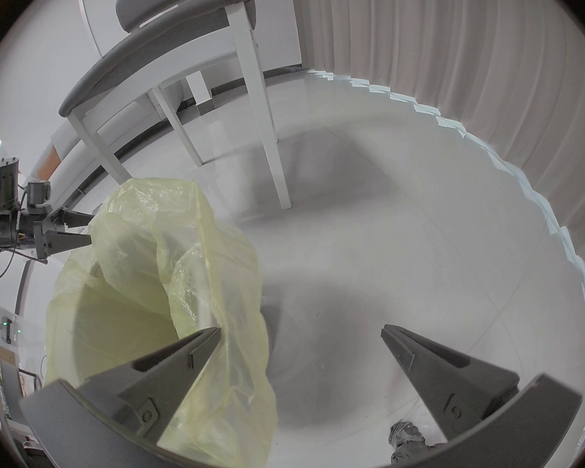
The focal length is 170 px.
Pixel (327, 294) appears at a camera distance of 0.322 meters.
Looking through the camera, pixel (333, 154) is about 0.563 meters away.
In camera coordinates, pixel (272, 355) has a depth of 0.279 meters.
